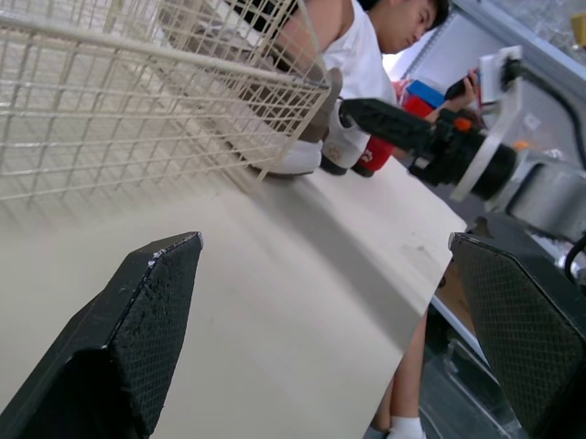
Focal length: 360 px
When you look at this picture and think about how far things are from the camera, which would you say is nearer, the point at (x=326, y=76) or the point at (x=153, y=344)?
Answer: the point at (x=153, y=344)
Distance between the point at (x=151, y=165) and the point at (x=350, y=207) please
Answer: 0.231 m
Camera distance of the point at (x=57, y=180)?
Answer: 0.205 m
How far off is the point at (x=67, y=215) from whoever took this picture?
Answer: 0.193 m
What's the spatial distance between the point at (x=57, y=180) and the point at (x=326, y=76)?
Answer: 0.184 m
Figure out whether the point at (x=45, y=30) or the point at (x=350, y=207) is nearer the camera.
Answer: the point at (x=45, y=30)
What is the distance between the camera and the point at (x=151, y=165)?
Answer: 0.264 m
